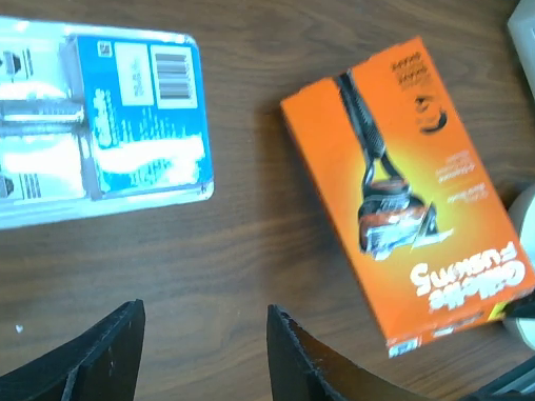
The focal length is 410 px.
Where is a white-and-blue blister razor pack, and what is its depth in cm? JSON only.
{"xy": [22, 122], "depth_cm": 19.9}
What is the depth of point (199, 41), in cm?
26.4
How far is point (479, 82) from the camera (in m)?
0.443
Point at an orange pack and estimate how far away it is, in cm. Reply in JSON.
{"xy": [436, 254], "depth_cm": 26.2}
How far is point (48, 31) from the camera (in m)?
0.216
